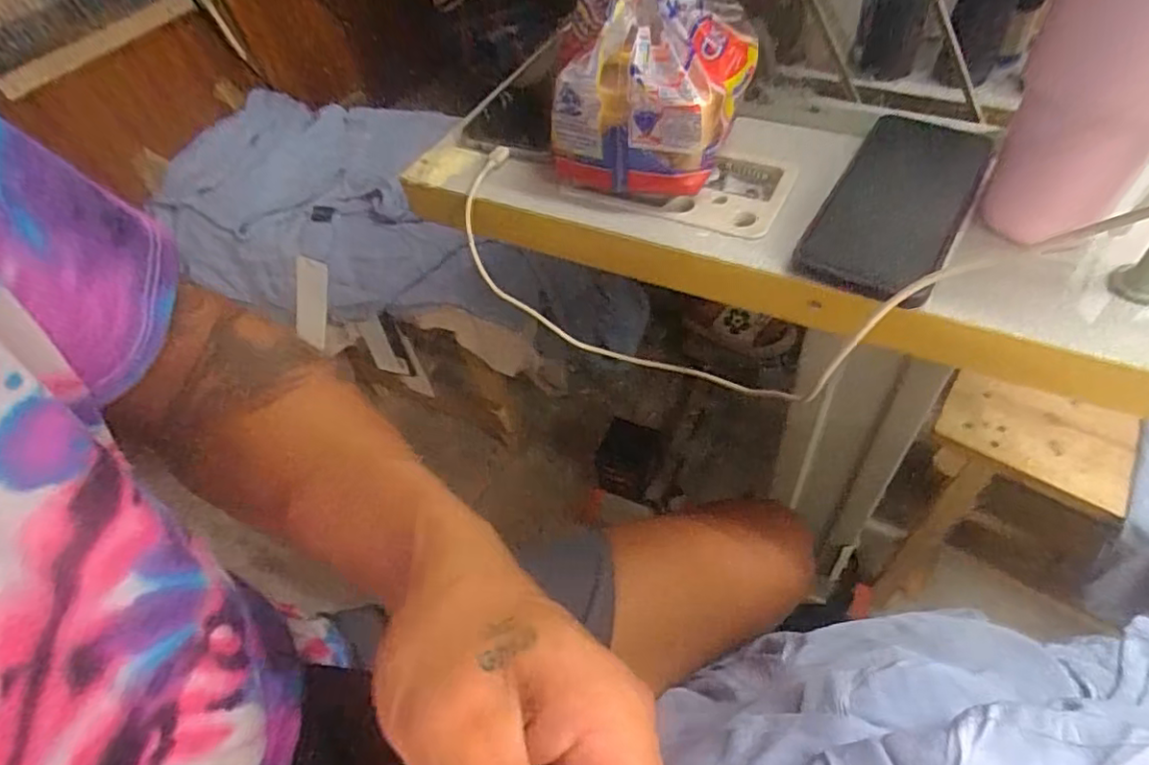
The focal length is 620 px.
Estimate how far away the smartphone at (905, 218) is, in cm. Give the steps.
Edge pixels: (938, 123), (853, 293)
Real size across the view ≈ 12.3 cm
Size in the image = √((938 − 853)² + (293 − 123)²) = 190 px
Depth = focal length × real size ÷ size in the image = 620 × 12.3 ÷ 190 = 40.1 cm
